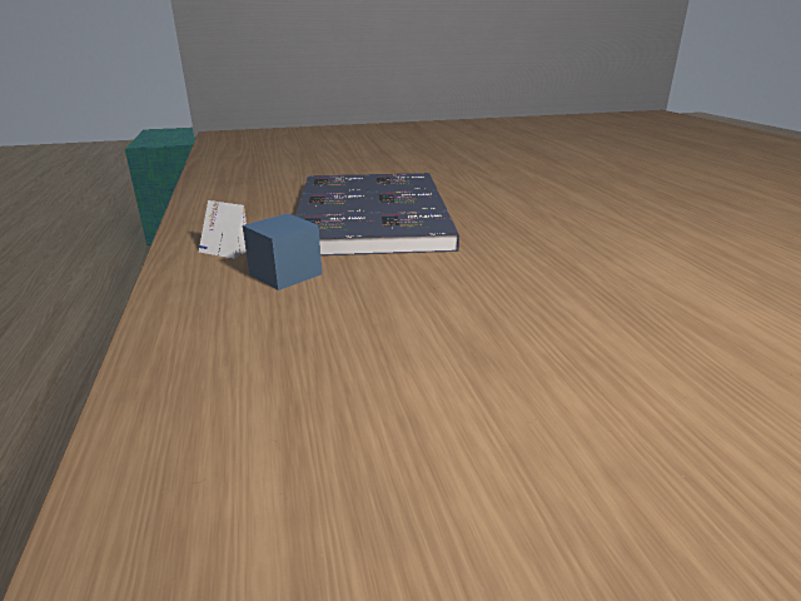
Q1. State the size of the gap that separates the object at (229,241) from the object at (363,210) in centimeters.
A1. 4 centimeters

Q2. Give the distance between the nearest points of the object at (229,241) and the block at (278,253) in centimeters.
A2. 4 centimeters

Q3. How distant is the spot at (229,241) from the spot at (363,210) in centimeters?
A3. 15 centimeters

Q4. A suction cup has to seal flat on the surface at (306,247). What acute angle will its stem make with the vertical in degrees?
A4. 90°

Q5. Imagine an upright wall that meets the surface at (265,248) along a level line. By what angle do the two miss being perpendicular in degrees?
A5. 90°

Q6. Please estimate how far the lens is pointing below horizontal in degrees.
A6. 27°

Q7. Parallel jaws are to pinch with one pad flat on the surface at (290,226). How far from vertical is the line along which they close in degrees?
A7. 1°

